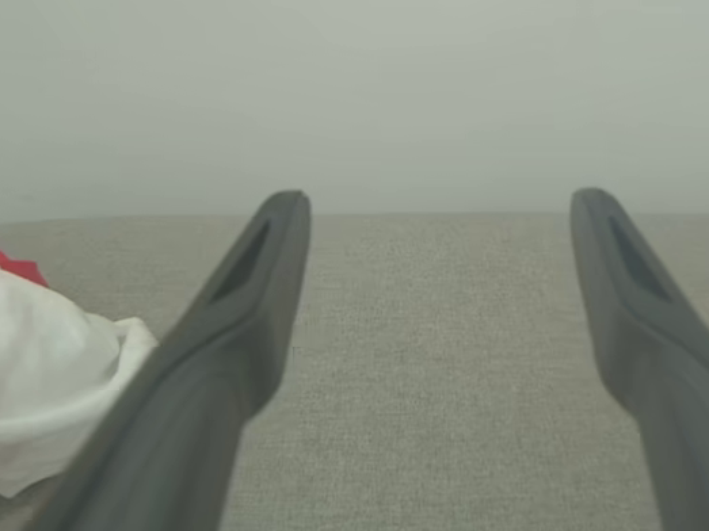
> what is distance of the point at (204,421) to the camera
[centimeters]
7.7cm or so.
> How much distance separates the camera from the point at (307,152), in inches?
25.3in from the camera.
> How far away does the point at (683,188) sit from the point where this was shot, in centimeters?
The depth is 63.5cm.
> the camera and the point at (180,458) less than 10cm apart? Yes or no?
Yes
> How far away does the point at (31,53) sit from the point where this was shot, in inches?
That's 24.2in.
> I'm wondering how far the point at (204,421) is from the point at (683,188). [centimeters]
They're about 66.6cm apart.
